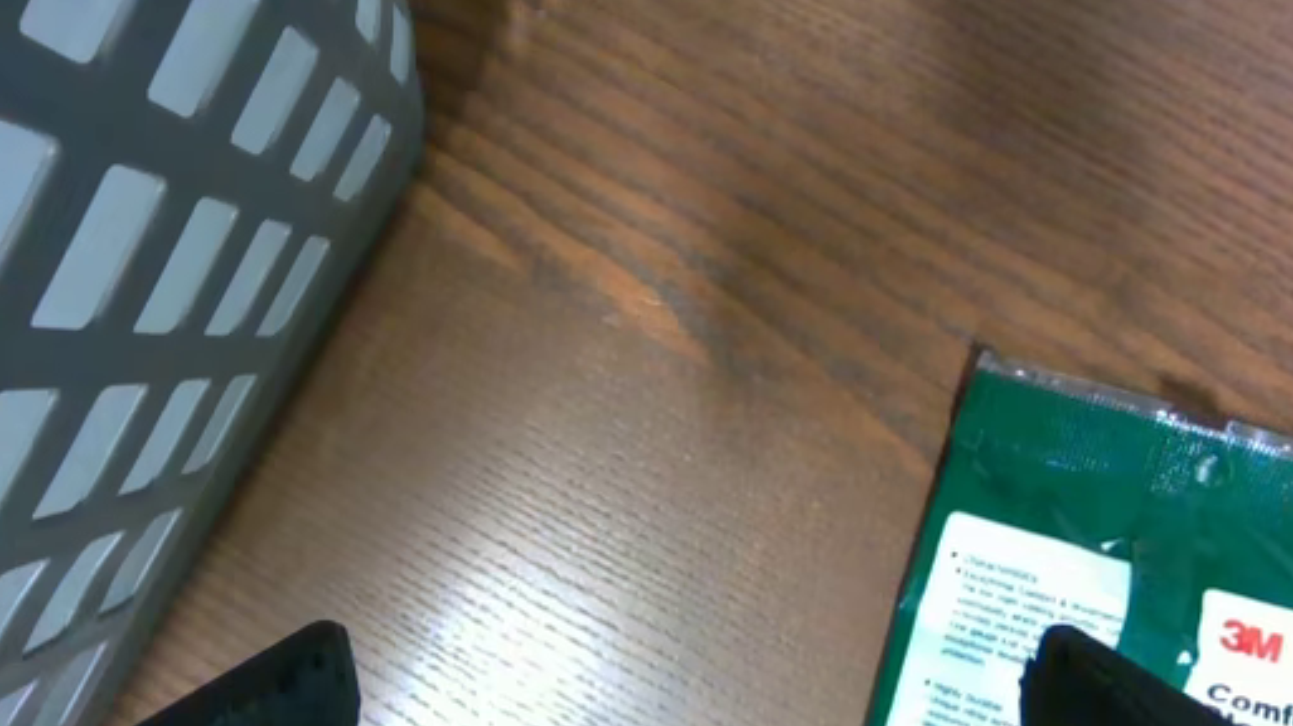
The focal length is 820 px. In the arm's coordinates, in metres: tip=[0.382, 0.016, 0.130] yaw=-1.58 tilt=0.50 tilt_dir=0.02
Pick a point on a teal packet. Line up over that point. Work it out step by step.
Teal packet: pixel (1258, 558)
Going straight down, the gripper lands at: (686, 523)
Gap right in the image ≈ 0.152 m
Gap up in the image ≈ -0.006 m
Image right, in the arm's axes = (cos(yaw), sin(yaw)) = (cos(-1.58), sin(-1.58)) = (-0.009, -1.000)
Image up, in the arm's axes = (-sin(yaw), cos(yaw)) = (1.000, -0.009)
Move = gap right × image right + gap up × image up = 0.152 × (-0.009, -1.000) + (-0.006) × (1.000, -0.009) = (-0.007, -0.152) m
New position = tip + move = (0.382, 0.016) + (-0.007, -0.152) = (0.375, -0.136) m
Distance to move = √((-0.007)² + (-0.152)²) = 0.152 m
Lined up before the move (within 0.02 m)? 0.152 ≥ 0.02, so no
